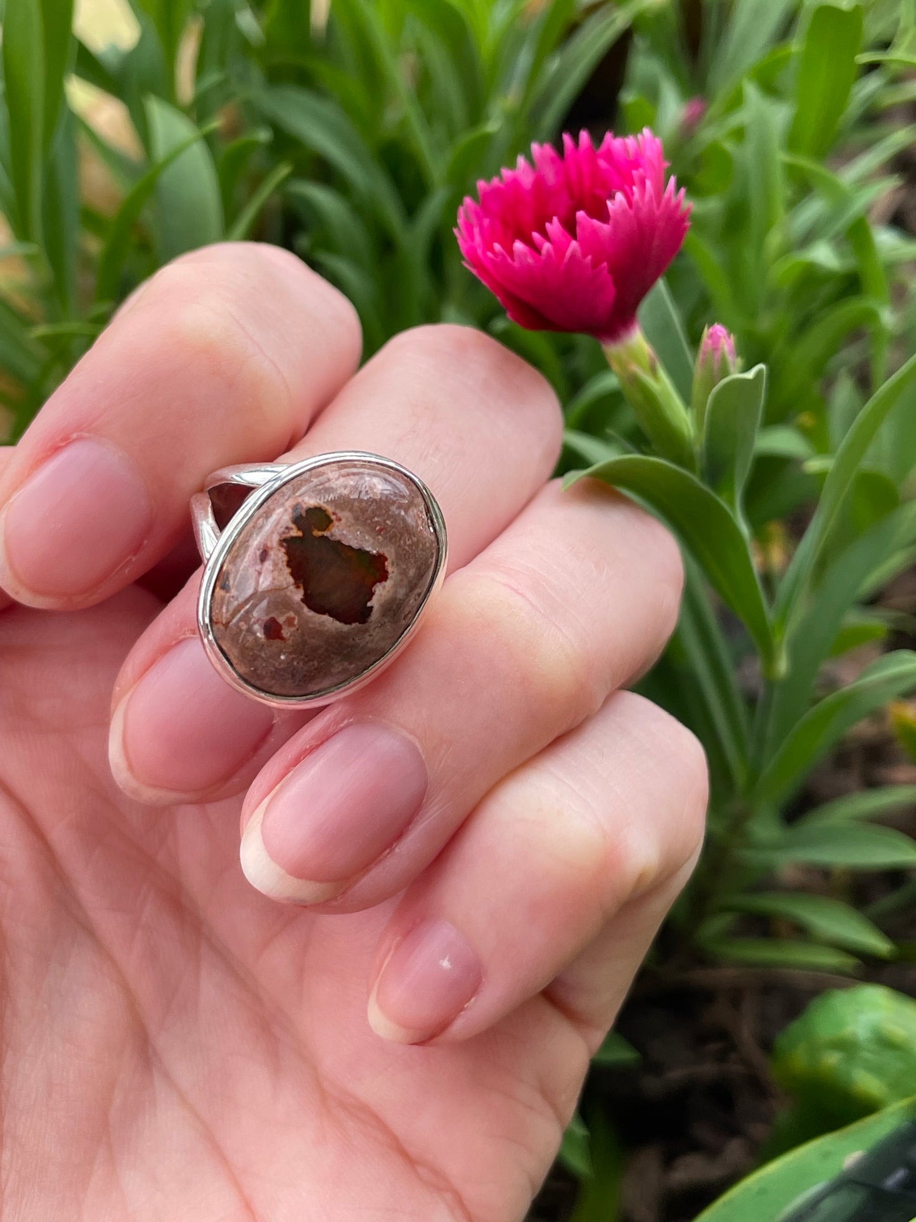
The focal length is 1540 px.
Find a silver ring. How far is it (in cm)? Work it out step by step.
Position in the image: (313, 573)
Edges: (220, 673), (408, 470)
Apparent size = sqrt((408 - 220)^2 + (673 - 470)^2) = 277 px
Real size ≈ 2.5 cm
Depth = focal length * real size / apparent size = 1540 * 2.5 / 277 = 13.9 cm
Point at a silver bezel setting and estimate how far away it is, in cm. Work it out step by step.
Position in the image: (239, 520)
Edges: (274, 465), (317, 704)
Apparent size = sqrt((317 - 274)^2 + (704 - 465)^2) = 243 px
Real size ≈ 2.2 cm
Depth = focal length * real size / apparent size = 1540 * 2.2 / 243 = 13.9 cm
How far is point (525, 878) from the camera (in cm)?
15.0
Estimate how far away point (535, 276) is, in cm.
15.0
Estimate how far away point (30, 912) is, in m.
0.170
